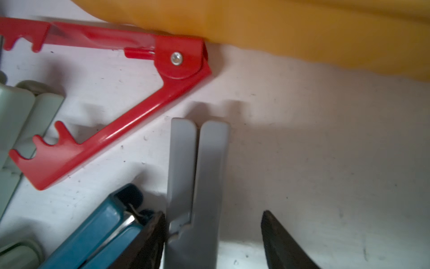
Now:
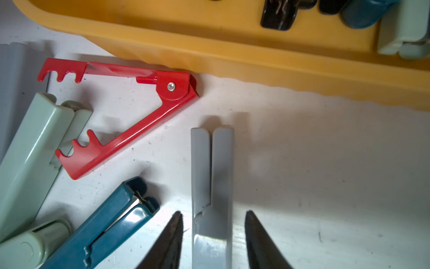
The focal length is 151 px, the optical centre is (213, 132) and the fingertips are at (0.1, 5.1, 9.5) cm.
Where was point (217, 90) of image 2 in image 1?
[237, 68]
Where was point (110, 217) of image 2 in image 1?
[96, 240]
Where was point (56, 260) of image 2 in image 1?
out of view
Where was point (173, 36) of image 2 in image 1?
out of view
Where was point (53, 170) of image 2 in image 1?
[11, 177]
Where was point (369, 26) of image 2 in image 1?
out of view
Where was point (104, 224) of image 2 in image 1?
[88, 250]
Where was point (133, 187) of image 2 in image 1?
[124, 201]
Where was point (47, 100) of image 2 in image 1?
out of view
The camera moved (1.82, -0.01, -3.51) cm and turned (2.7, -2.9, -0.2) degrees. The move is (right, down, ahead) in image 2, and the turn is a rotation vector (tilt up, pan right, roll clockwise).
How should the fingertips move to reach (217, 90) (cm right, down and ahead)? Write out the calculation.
In image 1: (237, 68)
Lens distortion: small
With the camera's turn undone = (237, 68) rotated by (-2.7, 2.9, 0.2) degrees = (245, 76)
Disparity in x = 245 - 217 = 28 px
Pixels from centre = 245 - 213 = 32 px
Depth = (focal length · move right - pixels from centre · move ahead) / disparity = (151 · 1.82 - 32 · (-3.51)) / 28 = (274.82 - (-112.32)) / 28 = 387.14 / 28 = 13.8 cm
Right of the camera ≈ 0.3 cm
Down from the camera ≈ -3.6 cm
From the fingertips = (right, down, depth) - fingertips = (0.3, -3.6, 13.8) - (0.1, 5.1, 9.5) = (0.2, -8.7, 4.3) cm
If I closed now, would that point be between the fingertips? no
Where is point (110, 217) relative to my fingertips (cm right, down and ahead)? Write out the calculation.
In image 1: (96, 240)
Lens distortion: small
With the camera's turn undone = (96, 240) rotated by (-2.7, 2.9, 0.2) degrees = (104, 246)
Disparity in y = 246 - 217 = 29 px
Pixels from centre = 246 - 132 = 114 px
Depth = (focal length · move down - pixels from centre · move ahead) / disparity = (151 · (-0.01) - 114 · (-3.51)) / 29 = (-1.51 - (-400.14)) / 29 = 398.63 / 29 = 13.7 cm
Right of the camera ≈ -9.4 cm
Down from the camera ≈ 7.1 cm
From the fingertips = (right, down, depth) - fingertips = (-9.4, 7.1, 13.7) - (0.1, 5.1, 9.5) = (-9.5, 2.0, 4.2) cm
If I closed now, would that point be between the fingertips? no
